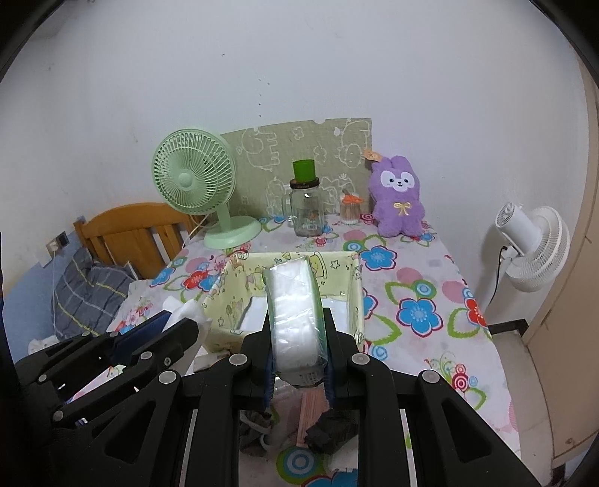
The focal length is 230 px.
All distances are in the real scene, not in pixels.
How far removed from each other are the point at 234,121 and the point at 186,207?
295mm

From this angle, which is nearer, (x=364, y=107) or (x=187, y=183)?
(x=187, y=183)

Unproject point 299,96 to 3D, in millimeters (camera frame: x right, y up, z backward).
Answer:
(4, 428, -508)

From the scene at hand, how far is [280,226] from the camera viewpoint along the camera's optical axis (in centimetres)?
65.2

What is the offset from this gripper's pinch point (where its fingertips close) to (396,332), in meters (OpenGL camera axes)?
(0.146, -0.077, -0.181)

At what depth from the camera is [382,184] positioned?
526 mm

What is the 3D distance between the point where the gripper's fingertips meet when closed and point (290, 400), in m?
0.185

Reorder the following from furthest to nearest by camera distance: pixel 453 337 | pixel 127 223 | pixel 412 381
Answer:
1. pixel 127 223
2. pixel 453 337
3. pixel 412 381

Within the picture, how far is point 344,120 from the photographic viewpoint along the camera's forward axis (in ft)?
1.741

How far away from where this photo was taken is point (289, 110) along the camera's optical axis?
1.755 ft

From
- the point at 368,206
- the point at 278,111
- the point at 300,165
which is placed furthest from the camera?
the point at 368,206

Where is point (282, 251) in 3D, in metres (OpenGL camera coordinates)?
(-0.037, 0.013, -0.543)

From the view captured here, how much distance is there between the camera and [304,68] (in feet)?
1.505

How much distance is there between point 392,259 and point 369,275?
0.079 m

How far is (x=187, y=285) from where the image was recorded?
0.474 meters

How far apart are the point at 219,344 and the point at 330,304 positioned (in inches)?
7.43

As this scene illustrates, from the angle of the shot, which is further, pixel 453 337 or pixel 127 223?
pixel 127 223

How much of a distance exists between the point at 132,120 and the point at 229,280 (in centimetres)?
76.2

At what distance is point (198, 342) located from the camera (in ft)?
0.448

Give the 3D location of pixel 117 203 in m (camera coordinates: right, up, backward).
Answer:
(-0.796, 0.235, -0.768)

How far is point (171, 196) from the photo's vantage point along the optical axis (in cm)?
48.1

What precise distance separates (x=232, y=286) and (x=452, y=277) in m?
0.412

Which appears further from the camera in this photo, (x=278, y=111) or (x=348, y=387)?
(x=278, y=111)

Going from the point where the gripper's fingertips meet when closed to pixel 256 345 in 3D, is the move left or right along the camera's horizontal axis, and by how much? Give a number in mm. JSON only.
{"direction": "left", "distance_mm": 18}

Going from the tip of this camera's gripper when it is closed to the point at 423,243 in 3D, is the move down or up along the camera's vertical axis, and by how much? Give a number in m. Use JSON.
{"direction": "up", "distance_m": 0.067}

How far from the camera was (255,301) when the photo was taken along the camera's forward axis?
38.7 centimetres

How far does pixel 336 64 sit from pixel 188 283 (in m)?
0.660
